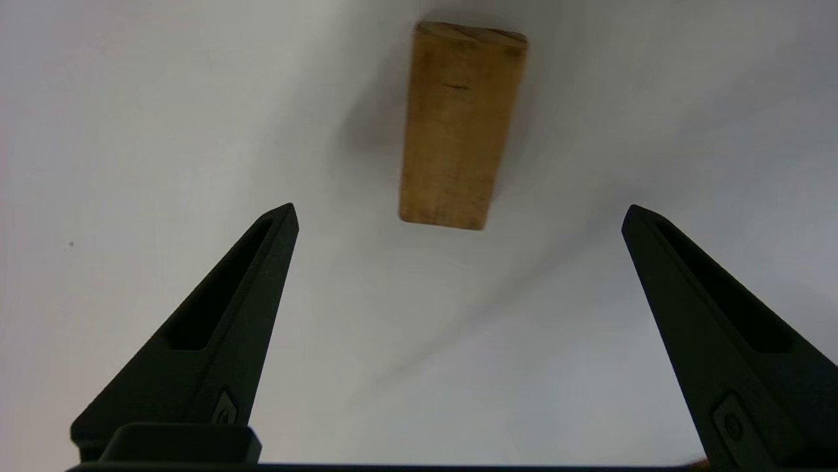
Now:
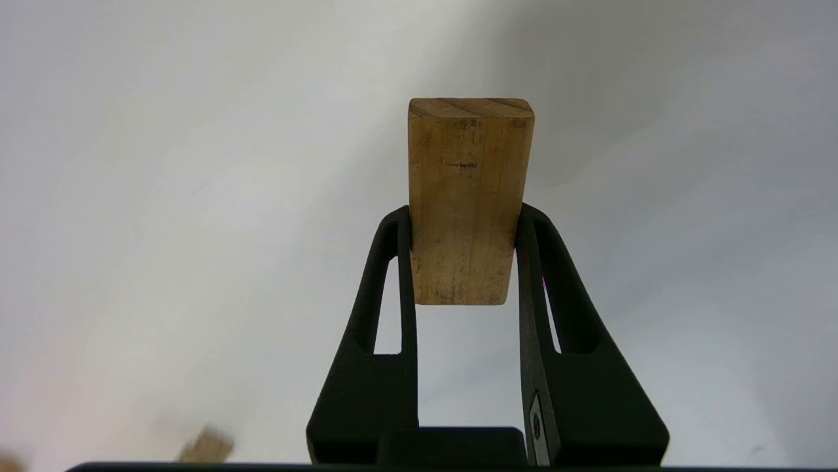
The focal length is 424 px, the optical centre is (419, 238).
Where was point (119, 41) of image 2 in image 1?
out of view
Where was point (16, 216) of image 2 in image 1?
out of view
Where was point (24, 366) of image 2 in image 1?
out of view
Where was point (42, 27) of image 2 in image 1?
out of view
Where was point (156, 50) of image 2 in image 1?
out of view
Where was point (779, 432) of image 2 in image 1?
hidden
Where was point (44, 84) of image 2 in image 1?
out of view
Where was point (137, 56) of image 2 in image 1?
out of view
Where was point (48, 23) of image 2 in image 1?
out of view
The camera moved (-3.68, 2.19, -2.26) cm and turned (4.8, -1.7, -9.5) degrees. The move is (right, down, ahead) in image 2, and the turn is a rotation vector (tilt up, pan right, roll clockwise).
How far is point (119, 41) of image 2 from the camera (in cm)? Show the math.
Match in image 1: out of view, so can't triangulate
Depth: about 23.2 cm
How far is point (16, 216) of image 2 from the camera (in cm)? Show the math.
Match in image 1: out of view, so can't triangulate
Depth: about 31.6 cm
